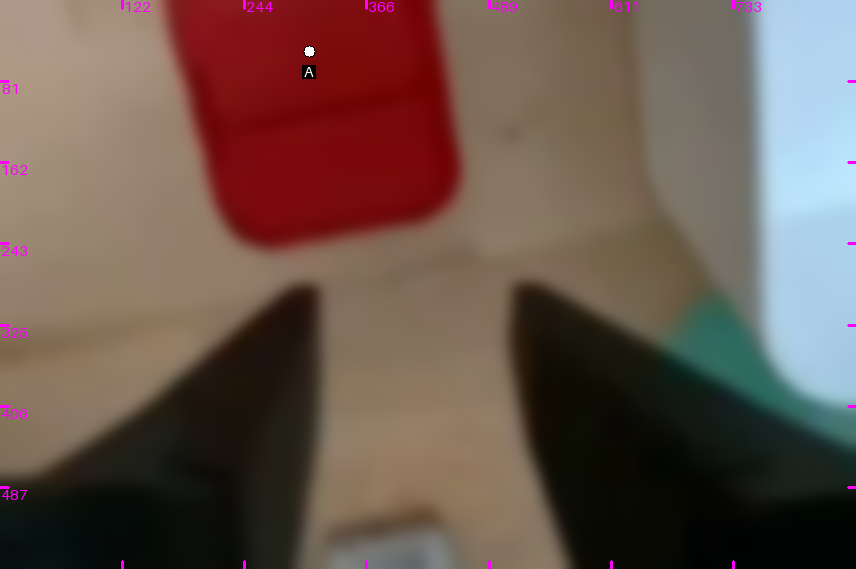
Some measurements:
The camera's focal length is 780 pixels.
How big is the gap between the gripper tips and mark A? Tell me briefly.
About 0.057 m from mark A.
